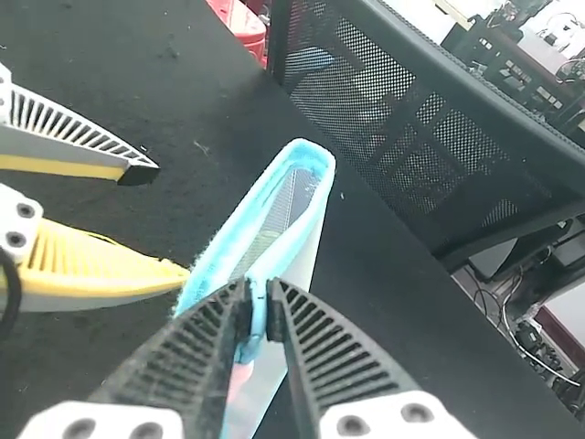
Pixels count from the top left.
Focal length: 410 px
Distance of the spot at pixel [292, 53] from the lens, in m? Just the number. 0.577
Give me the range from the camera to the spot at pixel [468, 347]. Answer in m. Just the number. 0.441
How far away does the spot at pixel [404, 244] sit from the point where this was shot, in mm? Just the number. 496
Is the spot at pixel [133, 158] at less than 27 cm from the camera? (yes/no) yes
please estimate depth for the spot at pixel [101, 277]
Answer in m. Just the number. 0.136
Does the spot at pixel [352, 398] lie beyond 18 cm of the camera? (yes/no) no
